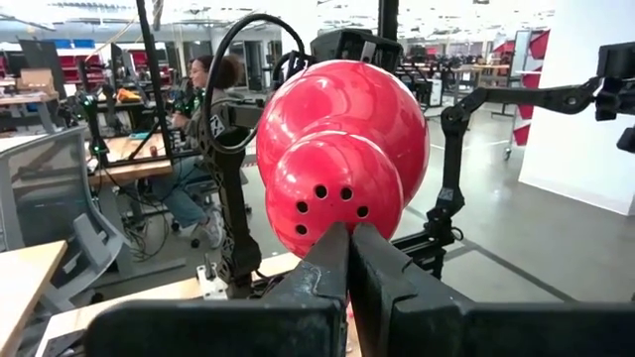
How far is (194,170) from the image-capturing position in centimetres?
221.7

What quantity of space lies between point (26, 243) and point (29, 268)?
282 mm

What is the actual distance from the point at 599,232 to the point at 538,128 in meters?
1.213

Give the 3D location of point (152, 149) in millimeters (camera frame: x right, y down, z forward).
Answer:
(-1084, -207, 2074)

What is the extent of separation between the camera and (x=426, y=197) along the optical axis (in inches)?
130.03

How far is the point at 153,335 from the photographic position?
3.5 centimetres

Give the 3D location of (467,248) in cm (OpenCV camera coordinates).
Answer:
(111.8, 50.7, 241.5)

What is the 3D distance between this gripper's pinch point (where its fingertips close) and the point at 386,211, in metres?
0.017

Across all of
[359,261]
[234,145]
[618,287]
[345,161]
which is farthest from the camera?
[618,287]

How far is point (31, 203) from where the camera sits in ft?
3.882

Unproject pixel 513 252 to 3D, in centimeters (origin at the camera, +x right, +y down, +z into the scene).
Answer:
(142.5, 52.3, 234.5)

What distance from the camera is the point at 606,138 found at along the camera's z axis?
2.822 m

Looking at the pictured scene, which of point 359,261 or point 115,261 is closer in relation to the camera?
point 359,261

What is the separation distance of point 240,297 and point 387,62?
0.635 meters

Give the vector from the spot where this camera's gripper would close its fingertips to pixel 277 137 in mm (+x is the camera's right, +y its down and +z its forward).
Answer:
(-29, -38, 32)

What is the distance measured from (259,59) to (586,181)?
4.112m

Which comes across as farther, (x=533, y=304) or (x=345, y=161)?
(x=345, y=161)

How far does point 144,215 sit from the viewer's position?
2.821m

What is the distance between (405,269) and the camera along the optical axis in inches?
2.76

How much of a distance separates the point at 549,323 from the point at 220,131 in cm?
60.2

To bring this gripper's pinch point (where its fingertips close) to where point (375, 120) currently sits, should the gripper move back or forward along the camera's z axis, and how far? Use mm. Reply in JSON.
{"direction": "forward", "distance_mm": 30}

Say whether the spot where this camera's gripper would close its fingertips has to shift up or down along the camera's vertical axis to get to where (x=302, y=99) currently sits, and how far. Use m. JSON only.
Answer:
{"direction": "up", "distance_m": 0.055}

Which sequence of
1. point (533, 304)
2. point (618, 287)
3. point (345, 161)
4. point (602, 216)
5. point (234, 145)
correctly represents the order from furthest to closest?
1. point (602, 216)
2. point (618, 287)
3. point (234, 145)
4. point (345, 161)
5. point (533, 304)

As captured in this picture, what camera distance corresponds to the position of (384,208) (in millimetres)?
116

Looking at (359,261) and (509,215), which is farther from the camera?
(509,215)

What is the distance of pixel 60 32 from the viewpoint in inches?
166.69

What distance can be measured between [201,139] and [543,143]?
3.704 metres
